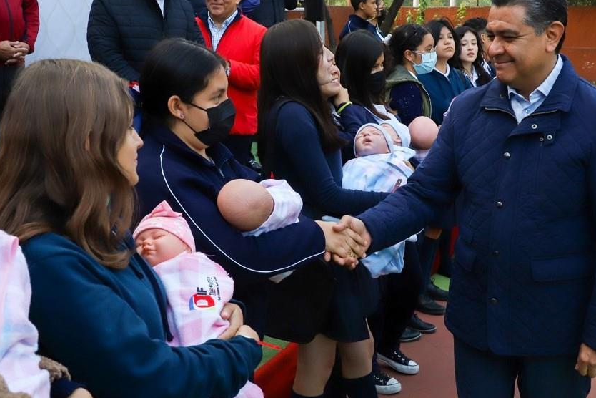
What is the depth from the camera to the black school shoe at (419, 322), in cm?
488.7
